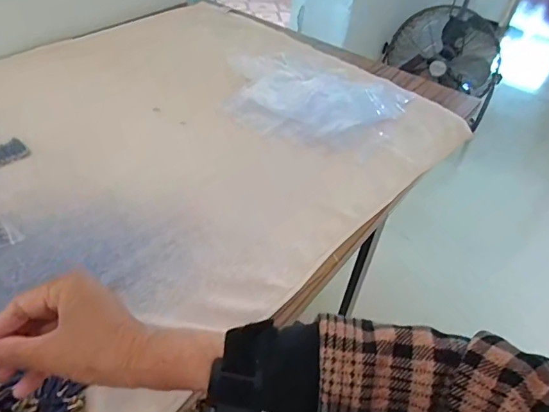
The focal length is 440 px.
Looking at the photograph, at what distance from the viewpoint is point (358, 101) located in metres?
0.719

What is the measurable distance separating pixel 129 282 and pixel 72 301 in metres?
0.149

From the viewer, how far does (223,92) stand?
74.6 cm

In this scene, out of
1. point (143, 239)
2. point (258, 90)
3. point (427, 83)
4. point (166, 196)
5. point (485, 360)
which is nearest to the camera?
point (485, 360)

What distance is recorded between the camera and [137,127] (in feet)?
2.116

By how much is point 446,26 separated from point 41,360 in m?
2.103

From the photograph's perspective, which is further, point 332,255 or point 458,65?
point 458,65

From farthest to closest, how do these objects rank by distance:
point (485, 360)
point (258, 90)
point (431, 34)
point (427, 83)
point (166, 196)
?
point (431, 34) → point (427, 83) → point (258, 90) → point (166, 196) → point (485, 360)

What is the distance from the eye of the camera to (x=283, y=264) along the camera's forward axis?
1.596 ft

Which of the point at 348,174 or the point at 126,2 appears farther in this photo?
the point at 126,2

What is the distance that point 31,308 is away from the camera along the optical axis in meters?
0.307

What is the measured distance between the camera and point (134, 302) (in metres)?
0.433

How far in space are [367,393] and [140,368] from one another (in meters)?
0.147

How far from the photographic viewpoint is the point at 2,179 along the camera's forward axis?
0.547 meters

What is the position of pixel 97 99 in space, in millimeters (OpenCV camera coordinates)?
(-267, -161, 669)

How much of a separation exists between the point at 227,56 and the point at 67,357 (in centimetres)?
68.8

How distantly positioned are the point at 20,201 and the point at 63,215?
59 mm

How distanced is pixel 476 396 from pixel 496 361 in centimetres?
2.5

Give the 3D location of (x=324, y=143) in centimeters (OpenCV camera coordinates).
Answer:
(7.2, -8.9, 63.5)

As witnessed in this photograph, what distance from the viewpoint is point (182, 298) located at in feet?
1.445

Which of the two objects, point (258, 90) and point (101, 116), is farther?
point (258, 90)

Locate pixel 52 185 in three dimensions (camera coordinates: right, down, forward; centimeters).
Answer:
(-27.6, -2.6, 54.9)

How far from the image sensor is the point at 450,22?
1966 mm
